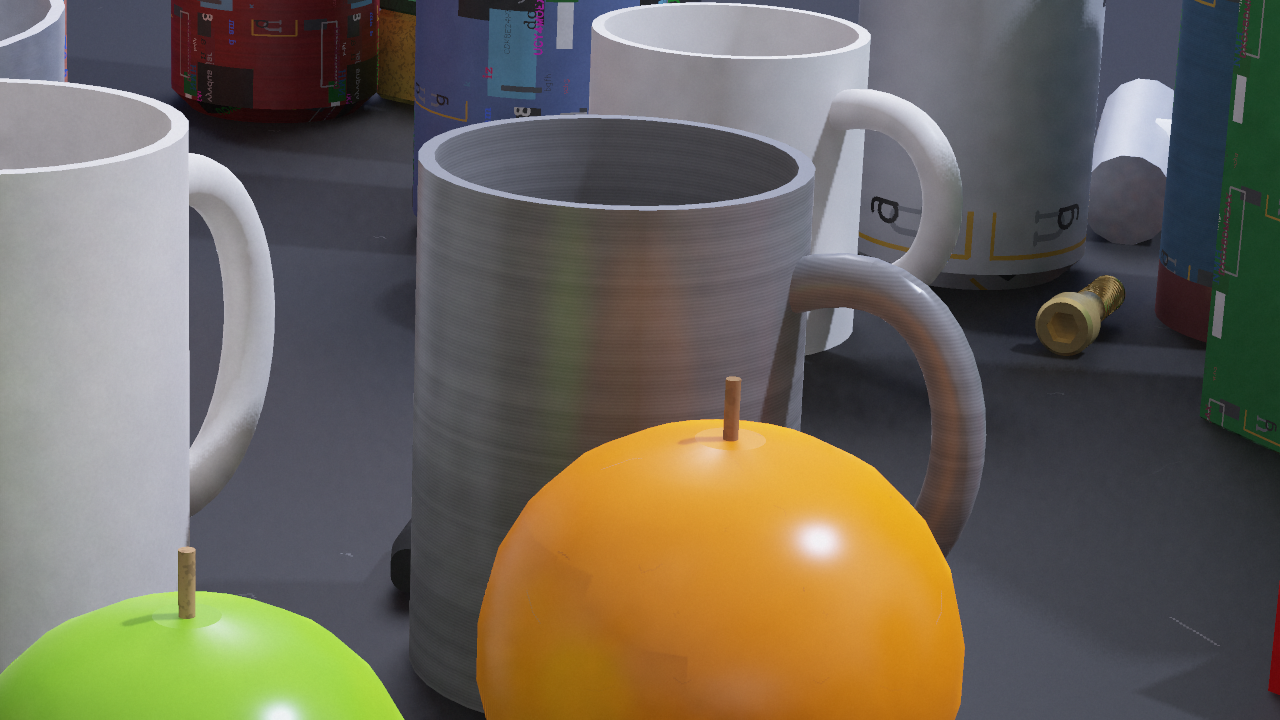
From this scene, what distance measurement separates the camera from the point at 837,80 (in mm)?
794

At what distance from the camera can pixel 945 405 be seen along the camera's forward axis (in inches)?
22.54

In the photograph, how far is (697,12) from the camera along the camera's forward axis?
845 millimetres

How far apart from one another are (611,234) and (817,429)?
0.686 feet

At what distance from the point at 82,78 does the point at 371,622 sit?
498 mm

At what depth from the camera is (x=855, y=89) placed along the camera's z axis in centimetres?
79.4

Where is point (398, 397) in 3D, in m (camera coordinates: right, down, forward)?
(-0.058, 0.009, 0.765)

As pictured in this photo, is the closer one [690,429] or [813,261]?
[690,429]

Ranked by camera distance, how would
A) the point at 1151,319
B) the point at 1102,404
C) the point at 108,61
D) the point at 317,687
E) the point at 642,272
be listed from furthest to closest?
1. the point at 108,61
2. the point at 1151,319
3. the point at 1102,404
4. the point at 642,272
5. the point at 317,687

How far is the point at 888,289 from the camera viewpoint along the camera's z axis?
1.873 feet

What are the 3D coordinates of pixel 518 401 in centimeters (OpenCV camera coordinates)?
(-2.2, 0.7, 56.7)

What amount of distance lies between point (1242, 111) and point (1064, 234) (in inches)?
5.26

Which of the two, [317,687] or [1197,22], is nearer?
[317,687]

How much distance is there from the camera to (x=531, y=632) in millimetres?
499

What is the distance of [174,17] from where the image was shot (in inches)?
40.81

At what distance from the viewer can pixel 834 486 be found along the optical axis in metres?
0.505

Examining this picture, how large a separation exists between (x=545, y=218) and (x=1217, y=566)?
7.76 inches
